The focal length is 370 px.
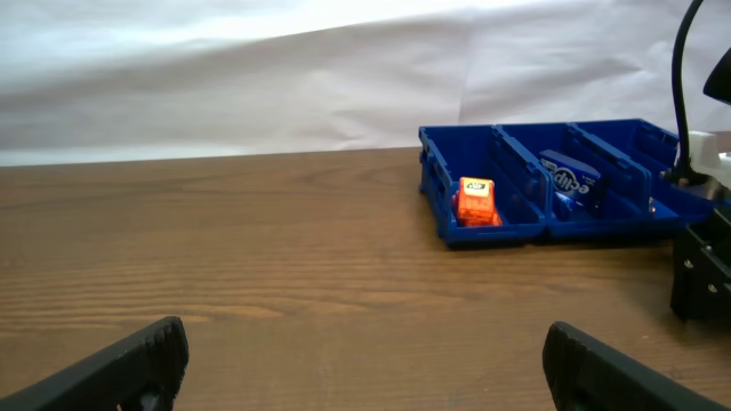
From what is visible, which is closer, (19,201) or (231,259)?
(231,259)

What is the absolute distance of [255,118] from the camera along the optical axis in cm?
58.0

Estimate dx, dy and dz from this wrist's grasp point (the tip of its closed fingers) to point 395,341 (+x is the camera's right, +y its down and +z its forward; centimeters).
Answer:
(3.0, 7.2, 19.8)

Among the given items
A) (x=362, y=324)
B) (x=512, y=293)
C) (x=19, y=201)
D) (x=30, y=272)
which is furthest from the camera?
(x=19, y=201)

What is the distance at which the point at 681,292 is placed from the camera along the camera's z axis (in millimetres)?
298

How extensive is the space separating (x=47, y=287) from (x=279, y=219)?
23.5cm

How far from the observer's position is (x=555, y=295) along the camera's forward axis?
333 mm

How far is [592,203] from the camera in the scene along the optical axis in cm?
41.7

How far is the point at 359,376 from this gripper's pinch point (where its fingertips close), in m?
0.195

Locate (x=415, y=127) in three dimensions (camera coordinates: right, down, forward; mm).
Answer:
(94, -129, 601)

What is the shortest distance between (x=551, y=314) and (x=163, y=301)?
343 millimetres

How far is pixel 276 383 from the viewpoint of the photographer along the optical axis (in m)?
0.266

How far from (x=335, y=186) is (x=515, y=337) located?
301 millimetres

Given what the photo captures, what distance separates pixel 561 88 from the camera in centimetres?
58.3

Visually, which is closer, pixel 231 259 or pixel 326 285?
pixel 326 285

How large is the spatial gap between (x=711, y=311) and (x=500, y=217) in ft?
0.633

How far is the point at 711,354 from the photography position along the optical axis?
279mm

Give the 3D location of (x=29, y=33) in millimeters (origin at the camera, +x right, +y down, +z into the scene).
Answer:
(-450, -237, 504)

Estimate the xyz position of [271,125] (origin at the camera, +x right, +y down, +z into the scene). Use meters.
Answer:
(-0.137, -0.129, 0.587)

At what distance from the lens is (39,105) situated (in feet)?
1.809

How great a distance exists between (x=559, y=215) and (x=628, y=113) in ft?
1.145

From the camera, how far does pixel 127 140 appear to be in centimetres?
58.8

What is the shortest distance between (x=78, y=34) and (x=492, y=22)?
1.900 ft

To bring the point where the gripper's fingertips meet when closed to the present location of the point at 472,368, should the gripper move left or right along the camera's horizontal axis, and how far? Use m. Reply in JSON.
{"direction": "right", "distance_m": 0.085}

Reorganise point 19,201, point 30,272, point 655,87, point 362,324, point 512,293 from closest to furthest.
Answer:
1. point 362,324
2. point 512,293
3. point 30,272
4. point 19,201
5. point 655,87

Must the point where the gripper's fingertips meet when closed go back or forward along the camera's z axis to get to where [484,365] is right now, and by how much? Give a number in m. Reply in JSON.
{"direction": "forward", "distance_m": 0.178}

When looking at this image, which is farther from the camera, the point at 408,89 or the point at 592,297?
the point at 408,89
